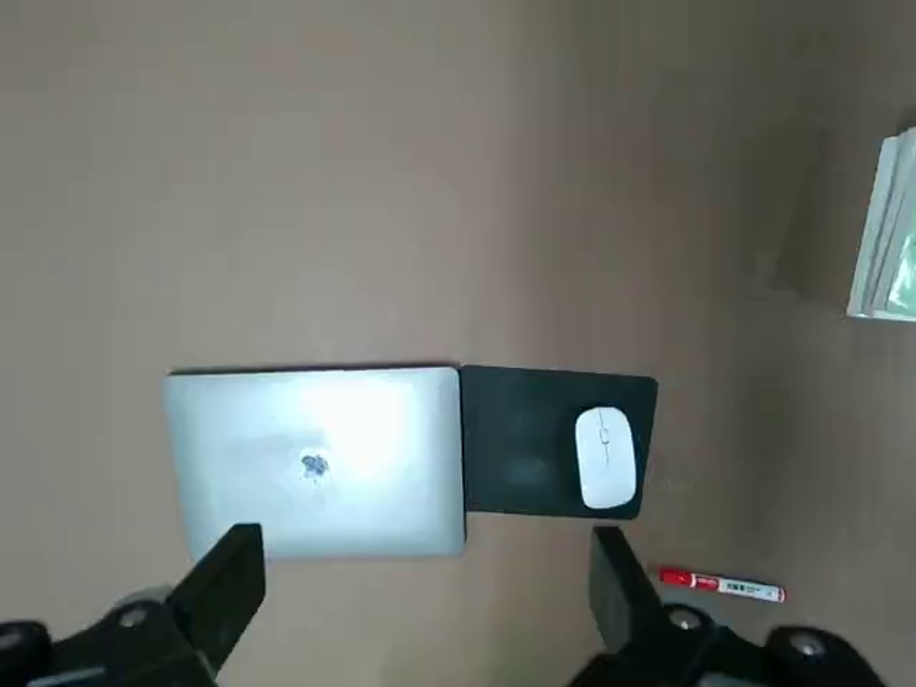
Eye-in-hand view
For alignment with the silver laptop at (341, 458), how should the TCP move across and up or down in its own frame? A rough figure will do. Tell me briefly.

You'd move 5 inches to the left and 5 inches down.

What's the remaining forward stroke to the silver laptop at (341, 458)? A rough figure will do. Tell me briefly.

16 inches from the fingertips.

